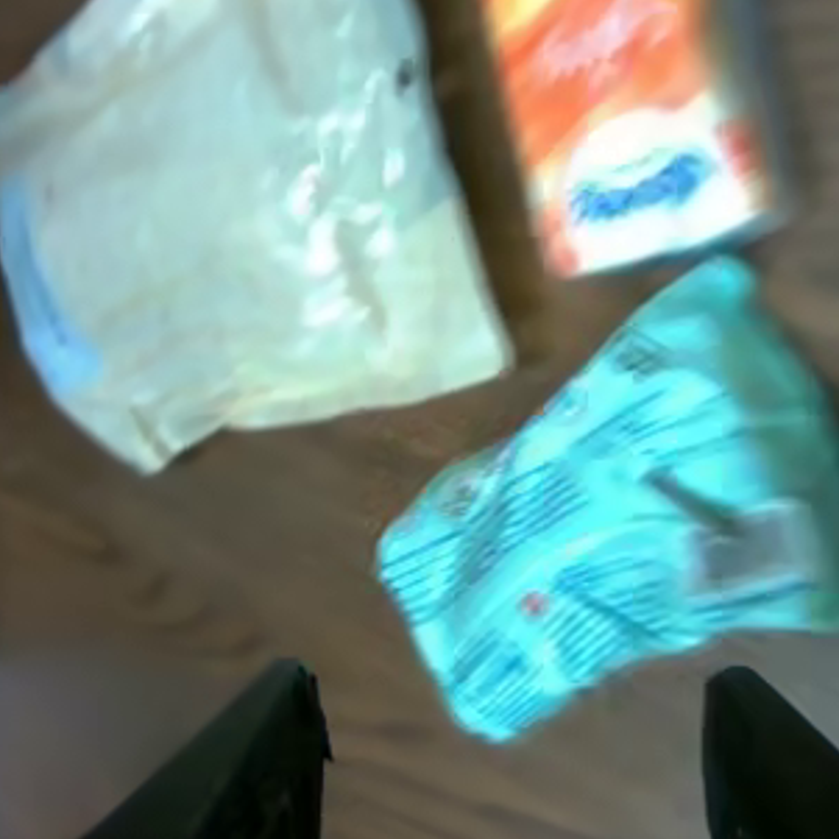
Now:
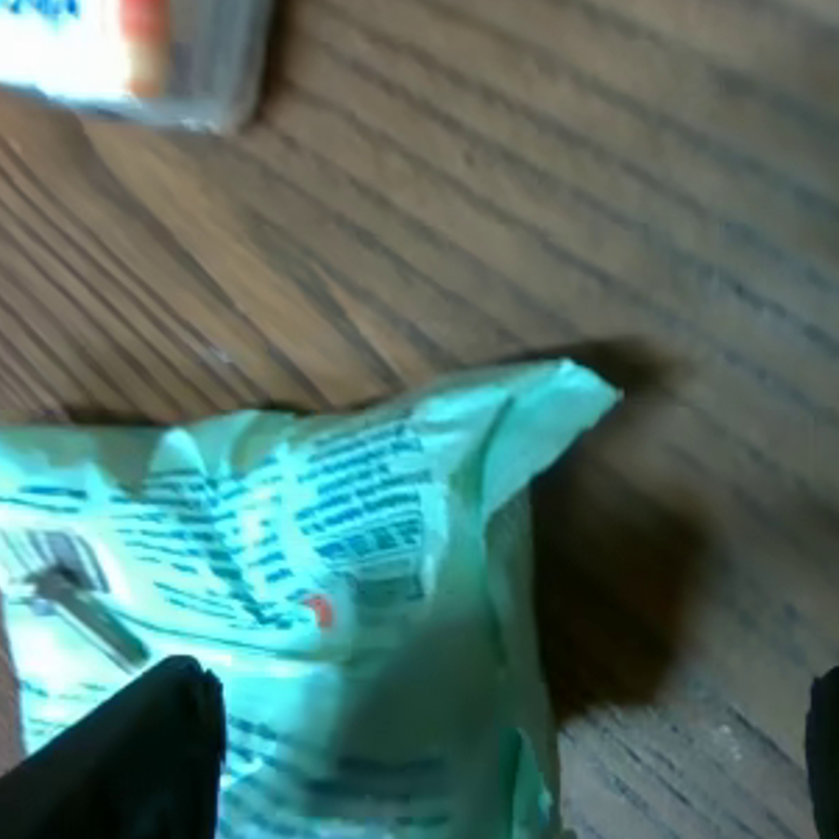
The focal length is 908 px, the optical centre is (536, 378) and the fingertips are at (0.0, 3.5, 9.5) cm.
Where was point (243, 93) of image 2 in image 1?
[793, 193]
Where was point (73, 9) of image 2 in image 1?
[696, 180]
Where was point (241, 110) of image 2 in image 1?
[794, 206]
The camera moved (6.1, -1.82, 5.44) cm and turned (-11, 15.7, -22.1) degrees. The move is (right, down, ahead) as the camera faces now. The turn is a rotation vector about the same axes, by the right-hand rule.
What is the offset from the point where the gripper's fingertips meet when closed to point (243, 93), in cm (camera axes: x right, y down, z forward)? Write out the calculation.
Same point in image 1: (793, 193)
Lens distortion: small
Corrected for the turn = (793, 193) rotated by (11, -15.7, 22.1) degrees = (632, 85)
Parallax in x = 632 − 243 = 389 px
Pixels from centre = 632 − 536 = 96 px
Depth = (focal length × move right − pixels from centre × move ahead) / parallax = (908 × 6.1 − 96 × 5.44) / 389 = (5538.8 − 522.24) / 389 = 5016.56 / 389 = 12.9 cm
Right of the camera = (x − centre x) × depth / focal length = (243 − 536) × 12.9 / 908 = -4.2 cm
Down from the camera = (y − centre y) × depth / focal length = (93 − 378) × 12.9 / 908 = -4.0 cm
Offset = (right, down, depth) − fingertips = (-4.2, -4.0, 12.9) − (0.0, 3.5, 9.5) = (-4.2, -7.5, 3.4) cm
Between the fingers? no
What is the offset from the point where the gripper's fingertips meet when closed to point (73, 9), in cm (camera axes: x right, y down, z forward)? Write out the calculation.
Same point in image 1: (696, 180)
Lens distortion: small
Corrected for the turn = (696, 180) rotated by (11, -15.7, 22.1) degrees = (552, 28)
Parallax in x = 552 − 73 = 479 px
Pixels from centre = 552 − 536 = 16 px
Depth = (focal length × move right − pixels from centre × move ahead) / parallax = (908 × 6.1 − 16 × 5.44) / 479 = (5538.8 − 87.04) / 479 = 5451.76 / 479 = 11.4 cm
Right of the camera = (x − centre x) × depth / focal length = (73 − 536) × 11.4 / 908 = -5.8 cm
Down from the camera = (y − centre y) × depth / focal length = (9 − 378) × 11.4 / 908 = -4.6 cm
Offset = (right, down, depth) − fingertips = (-5.8, -4.6, 11.4) − (0.0, 3.5, 9.5) = (-5.8, -8.1, 1.9) cm
Between the fingers? no
